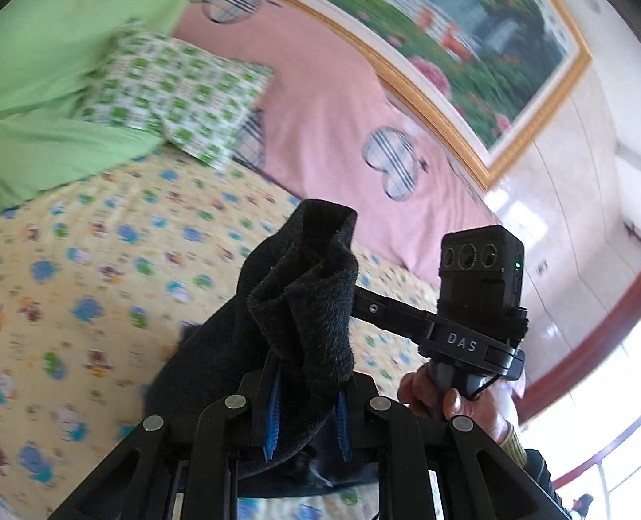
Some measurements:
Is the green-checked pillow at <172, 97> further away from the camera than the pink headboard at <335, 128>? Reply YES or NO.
NO

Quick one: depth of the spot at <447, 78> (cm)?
76.0

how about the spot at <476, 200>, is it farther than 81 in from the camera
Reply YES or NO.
NO

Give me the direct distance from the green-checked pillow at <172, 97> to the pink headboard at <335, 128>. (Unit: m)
0.376

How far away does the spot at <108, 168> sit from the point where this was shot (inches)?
14.0

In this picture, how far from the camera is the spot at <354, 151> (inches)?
25.8

